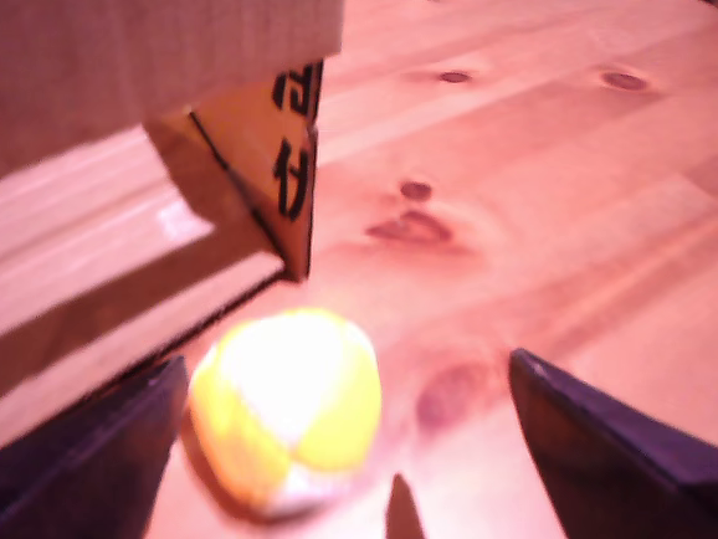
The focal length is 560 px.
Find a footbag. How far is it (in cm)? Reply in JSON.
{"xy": [287, 409], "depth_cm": 14.5}
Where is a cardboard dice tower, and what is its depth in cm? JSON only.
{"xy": [111, 129], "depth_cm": 12.6}
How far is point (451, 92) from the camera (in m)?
0.326
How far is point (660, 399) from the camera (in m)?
0.204
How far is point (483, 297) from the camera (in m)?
0.229
